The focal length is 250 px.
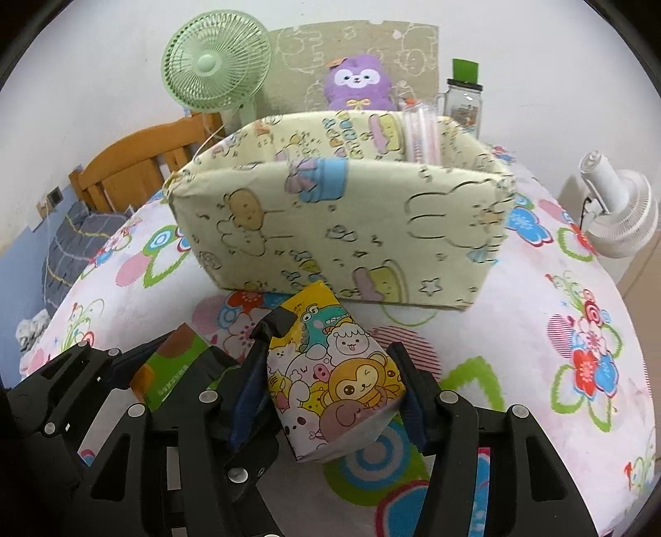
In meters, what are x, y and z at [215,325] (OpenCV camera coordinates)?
(-0.082, 0.031, 0.171)

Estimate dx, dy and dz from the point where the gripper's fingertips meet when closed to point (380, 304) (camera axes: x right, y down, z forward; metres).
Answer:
(0.034, -0.022, 0.040)

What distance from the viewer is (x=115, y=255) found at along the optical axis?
261 mm

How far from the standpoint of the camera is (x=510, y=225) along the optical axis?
0.22 meters

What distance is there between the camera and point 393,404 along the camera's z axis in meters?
0.08

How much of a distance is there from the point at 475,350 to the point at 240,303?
167 millimetres

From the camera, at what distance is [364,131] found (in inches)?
8.26

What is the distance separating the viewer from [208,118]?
1.657 feet

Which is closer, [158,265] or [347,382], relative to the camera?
[347,382]

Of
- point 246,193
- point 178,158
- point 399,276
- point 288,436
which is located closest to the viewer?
point 288,436

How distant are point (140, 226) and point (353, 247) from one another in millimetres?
348

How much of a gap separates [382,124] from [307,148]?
78 millimetres

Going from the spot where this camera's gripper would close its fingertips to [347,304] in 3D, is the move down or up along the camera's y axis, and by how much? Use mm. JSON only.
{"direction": "up", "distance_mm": 22}

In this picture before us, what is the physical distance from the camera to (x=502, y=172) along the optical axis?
0.09 meters

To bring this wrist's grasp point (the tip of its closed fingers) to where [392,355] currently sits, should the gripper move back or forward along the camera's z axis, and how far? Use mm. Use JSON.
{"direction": "back", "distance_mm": 26}

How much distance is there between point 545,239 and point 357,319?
0.771ft

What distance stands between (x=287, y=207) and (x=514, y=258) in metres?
0.20

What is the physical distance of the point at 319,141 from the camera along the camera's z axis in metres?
0.22

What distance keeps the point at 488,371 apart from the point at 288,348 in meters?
0.12

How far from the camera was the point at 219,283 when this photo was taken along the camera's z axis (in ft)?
0.60

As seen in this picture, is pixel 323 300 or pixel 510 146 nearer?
pixel 323 300

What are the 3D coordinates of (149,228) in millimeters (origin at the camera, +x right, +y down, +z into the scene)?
(-252, -77, 289)

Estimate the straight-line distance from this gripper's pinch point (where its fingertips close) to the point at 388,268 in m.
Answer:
0.06

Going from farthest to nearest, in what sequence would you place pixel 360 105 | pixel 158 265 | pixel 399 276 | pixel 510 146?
pixel 510 146 → pixel 360 105 → pixel 158 265 → pixel 399 276

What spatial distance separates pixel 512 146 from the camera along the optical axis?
458 mm

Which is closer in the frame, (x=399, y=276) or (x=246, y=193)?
(x=246, y=193)

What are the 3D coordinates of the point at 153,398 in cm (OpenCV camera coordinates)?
(-8.6, 5.6, 9.3)
